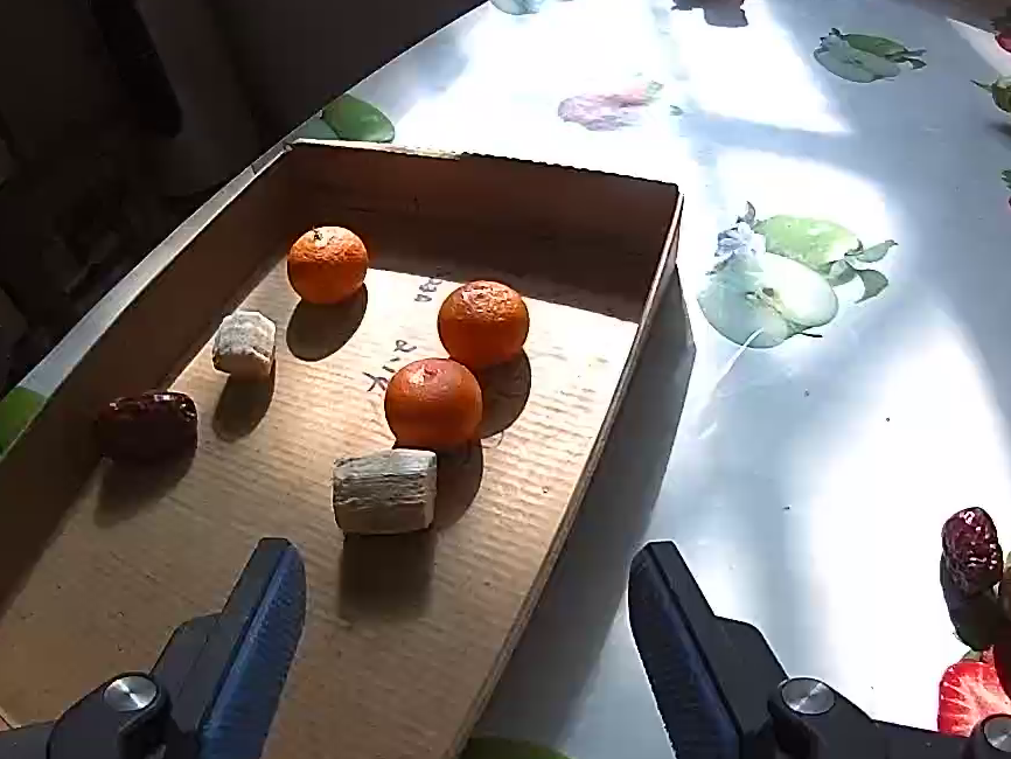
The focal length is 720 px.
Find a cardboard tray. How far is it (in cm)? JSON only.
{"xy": [75, 564], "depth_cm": 24.2}
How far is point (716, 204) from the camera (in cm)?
31.7
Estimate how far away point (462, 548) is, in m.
0.221
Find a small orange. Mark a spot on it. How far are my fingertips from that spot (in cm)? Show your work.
Where the fingertips would meet: pixel (469, 564), depth ~ 12.9 cm
Small orange: pixel (431, 401), depth ~ 23.3 cm
Ahead = object depth - fingertip depth = 23.3 - 12.9 = 10.4 cm
Right of the fingertips ~ -1.1 cm
Down from the fingertips ~ -2.5 cm
Straight-line distance = sqrt(ahead**2 + right**2 + down**2) = sqrt(10.4**2 + (-1.1)**2 + (-2.5)**2) = 10.8 cm
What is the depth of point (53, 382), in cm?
30.0
